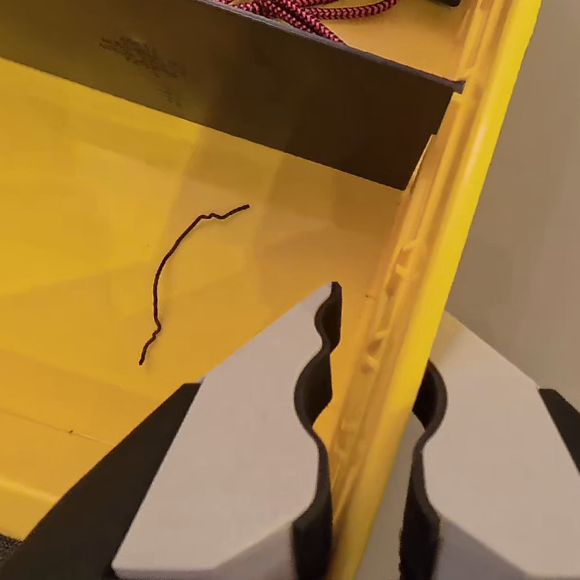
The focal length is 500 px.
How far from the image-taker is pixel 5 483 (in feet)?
0.475

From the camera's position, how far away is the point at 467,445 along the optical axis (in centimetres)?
7.5

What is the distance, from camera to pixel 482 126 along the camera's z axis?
0.094 metres

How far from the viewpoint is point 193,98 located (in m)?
0.191

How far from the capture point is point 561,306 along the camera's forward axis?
18.1cm

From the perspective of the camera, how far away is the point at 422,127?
5.74 inches

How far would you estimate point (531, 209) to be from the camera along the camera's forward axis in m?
0.190

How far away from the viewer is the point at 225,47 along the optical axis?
0.152 meters

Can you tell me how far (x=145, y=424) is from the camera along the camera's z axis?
0.089 meters
